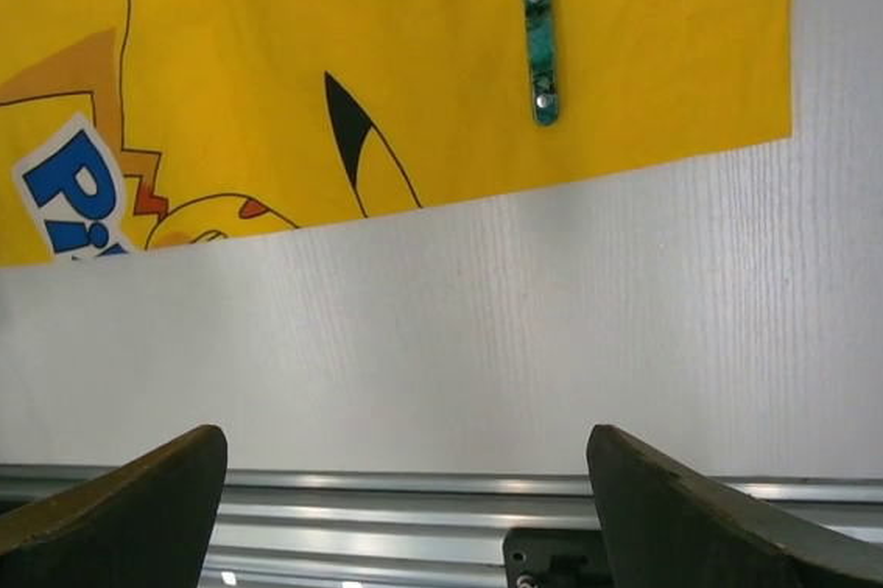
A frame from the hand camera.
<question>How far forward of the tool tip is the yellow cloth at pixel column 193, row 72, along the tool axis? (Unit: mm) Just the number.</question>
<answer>263</answer>
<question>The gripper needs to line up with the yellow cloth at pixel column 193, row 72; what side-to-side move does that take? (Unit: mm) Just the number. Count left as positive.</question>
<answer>124</answer>
